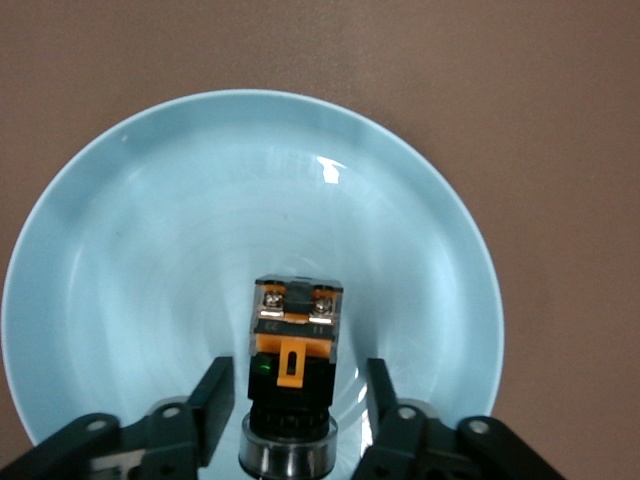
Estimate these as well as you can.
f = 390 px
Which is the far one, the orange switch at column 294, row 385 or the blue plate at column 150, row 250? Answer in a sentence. The blue plate is more distant.
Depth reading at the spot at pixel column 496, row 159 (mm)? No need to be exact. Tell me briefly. Depth: 154 mm.
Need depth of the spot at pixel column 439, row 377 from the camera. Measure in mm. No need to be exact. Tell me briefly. Maybe 156 mm.
